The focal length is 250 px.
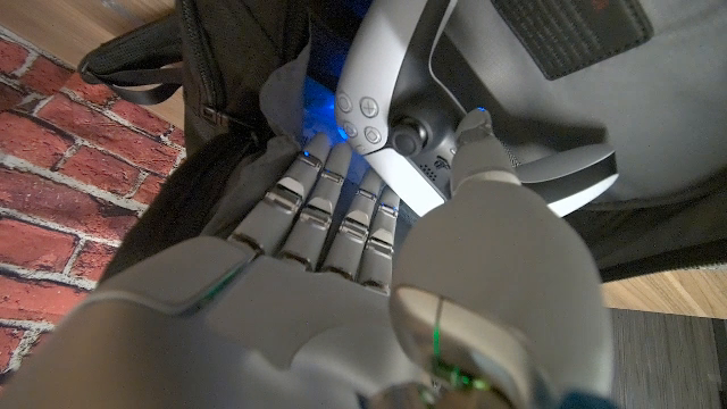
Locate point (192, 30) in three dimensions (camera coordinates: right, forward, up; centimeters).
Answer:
(-9.1, 13.1, 8.8)

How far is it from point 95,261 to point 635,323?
217.3 centimetres

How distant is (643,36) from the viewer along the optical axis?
0.103 meters

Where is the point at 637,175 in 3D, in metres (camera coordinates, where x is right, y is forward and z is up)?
(0.177, 0.165, 0.023)

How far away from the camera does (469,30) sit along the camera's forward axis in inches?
5.49

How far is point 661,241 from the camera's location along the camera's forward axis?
160mm

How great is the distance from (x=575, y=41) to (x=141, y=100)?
437 mm

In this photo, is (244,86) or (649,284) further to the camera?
(649,284)

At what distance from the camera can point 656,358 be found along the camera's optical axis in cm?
127.1

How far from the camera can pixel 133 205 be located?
18.48 inches

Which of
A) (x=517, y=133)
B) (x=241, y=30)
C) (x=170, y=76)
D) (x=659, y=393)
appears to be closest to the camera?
(x=241, y=30)

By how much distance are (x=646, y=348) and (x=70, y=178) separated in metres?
2.235

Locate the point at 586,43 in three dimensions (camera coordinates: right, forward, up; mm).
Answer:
(100, 115, 72)

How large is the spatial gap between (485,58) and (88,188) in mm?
625

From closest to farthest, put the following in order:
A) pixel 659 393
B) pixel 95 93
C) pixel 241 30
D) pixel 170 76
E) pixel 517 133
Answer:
pixel 241 30 < pixel 517 133 < pixel 170 76 < pixel 95 93 < pixel 659 393

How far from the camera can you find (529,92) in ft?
0.521

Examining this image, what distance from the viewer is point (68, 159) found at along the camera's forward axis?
42.6 cm

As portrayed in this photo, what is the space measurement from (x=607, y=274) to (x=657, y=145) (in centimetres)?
10.4

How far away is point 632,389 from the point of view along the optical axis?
125.5 centimetres

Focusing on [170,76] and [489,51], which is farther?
[170,76]

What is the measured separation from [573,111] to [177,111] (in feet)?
1.915

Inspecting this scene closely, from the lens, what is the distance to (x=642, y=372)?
4.162ft

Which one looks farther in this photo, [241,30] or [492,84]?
[492,84]
